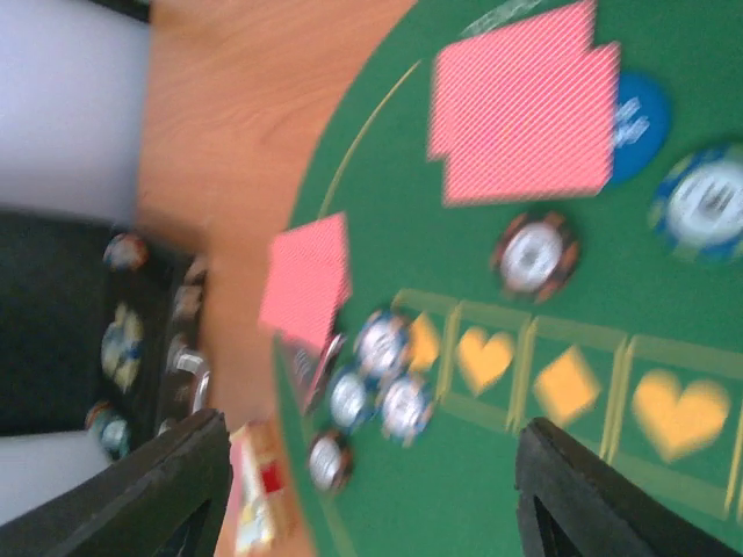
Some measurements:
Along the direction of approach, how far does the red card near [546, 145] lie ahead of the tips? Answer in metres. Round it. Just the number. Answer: 0.16
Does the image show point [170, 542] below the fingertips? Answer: yes
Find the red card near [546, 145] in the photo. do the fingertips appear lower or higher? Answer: lower
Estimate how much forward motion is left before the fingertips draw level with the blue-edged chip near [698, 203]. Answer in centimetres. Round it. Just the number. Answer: 10
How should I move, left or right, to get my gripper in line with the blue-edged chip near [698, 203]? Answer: right
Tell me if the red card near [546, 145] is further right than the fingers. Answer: yes
